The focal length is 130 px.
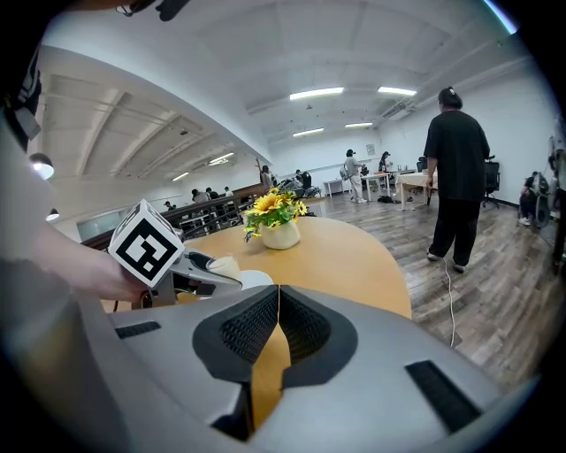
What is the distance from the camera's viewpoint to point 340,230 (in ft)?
1.443

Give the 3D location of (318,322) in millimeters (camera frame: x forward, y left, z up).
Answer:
(61, -20, -54)

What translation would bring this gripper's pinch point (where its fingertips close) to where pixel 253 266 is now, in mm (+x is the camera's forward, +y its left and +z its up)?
(239, 70, -64)

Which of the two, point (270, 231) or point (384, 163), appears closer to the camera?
point (270, 231)

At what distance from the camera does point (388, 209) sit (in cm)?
258.7

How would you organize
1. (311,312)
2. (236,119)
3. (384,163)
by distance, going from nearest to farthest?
(311,312)
(236,119)
(384,163)

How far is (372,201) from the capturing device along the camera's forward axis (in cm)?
352.1

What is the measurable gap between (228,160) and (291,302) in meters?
6.064

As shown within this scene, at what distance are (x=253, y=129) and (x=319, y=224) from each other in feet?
13.529

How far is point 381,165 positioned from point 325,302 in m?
5.386

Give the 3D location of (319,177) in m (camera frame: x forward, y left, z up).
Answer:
(5.445, -1.608, 1.954)

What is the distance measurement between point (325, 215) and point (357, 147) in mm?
5571

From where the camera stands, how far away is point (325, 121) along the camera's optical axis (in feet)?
14.767

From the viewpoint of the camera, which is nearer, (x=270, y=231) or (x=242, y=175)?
(x=270, y=231)

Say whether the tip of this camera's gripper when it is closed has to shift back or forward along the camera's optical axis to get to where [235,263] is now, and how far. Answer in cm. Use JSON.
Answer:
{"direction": "forward", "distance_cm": 12.7}

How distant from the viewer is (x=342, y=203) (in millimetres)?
3993

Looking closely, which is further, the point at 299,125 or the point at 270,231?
the point at 299,125

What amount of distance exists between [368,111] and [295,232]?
20.980 ft

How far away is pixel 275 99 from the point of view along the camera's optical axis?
283.0cm

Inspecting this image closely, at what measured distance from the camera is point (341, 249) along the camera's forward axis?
0.320 m

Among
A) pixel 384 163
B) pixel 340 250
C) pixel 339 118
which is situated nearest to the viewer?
pixel 340 250

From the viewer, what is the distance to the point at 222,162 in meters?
5.071

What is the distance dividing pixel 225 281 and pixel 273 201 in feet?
0.882

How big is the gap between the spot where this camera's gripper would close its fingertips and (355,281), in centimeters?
17.7

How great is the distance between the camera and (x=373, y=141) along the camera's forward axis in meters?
4.725

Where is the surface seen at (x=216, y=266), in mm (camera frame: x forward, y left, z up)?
(211, 113, -75)

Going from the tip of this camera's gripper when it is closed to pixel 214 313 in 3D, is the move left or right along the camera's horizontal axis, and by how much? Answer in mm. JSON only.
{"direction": "left", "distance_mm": 27}
